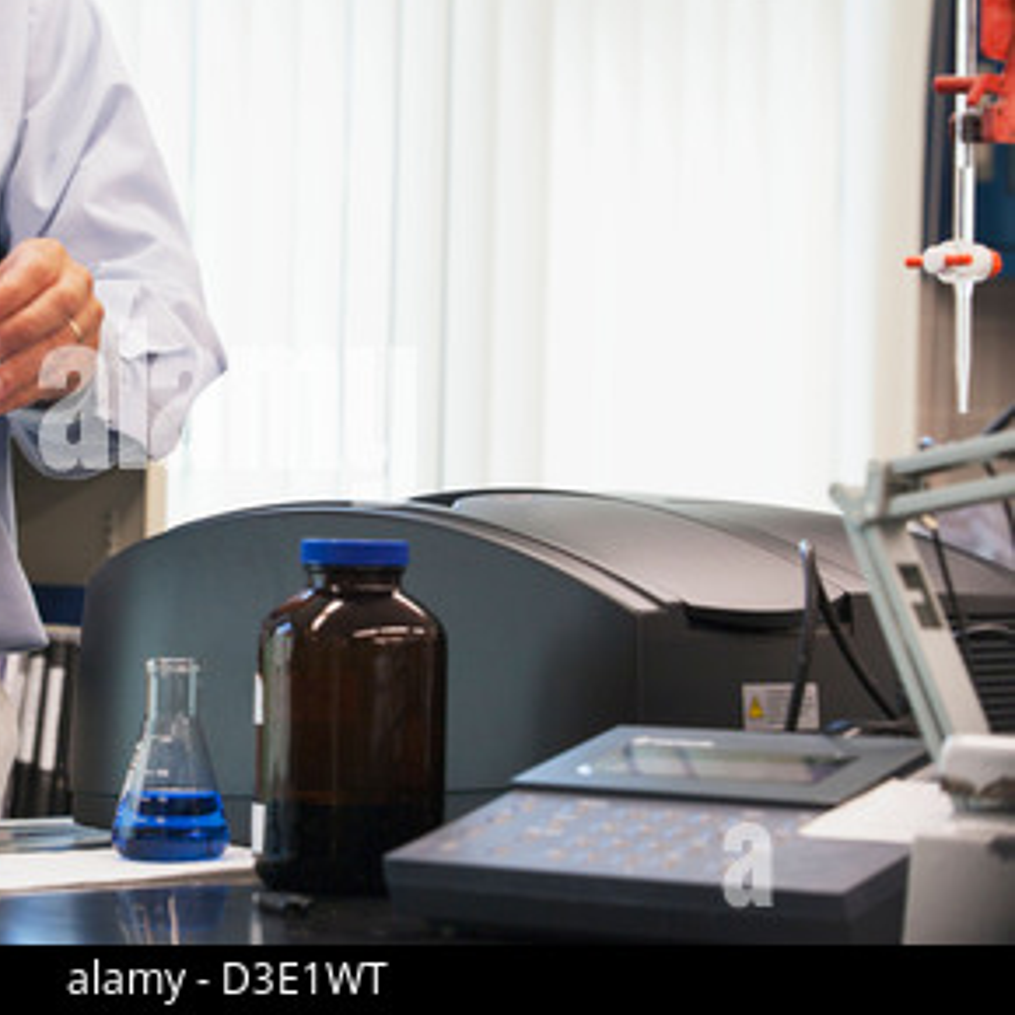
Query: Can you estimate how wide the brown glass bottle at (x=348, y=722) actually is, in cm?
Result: Around 9.7 cm.
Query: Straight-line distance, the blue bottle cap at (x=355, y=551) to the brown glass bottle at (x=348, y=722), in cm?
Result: Around 9.0 cm.
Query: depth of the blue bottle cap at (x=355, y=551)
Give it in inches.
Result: Around 65.5 in.
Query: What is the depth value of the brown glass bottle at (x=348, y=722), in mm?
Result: Around 1648 mm.
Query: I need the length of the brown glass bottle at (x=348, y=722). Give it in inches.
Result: Around 7.2 in.
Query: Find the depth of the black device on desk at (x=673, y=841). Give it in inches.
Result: Around 57.0 in.
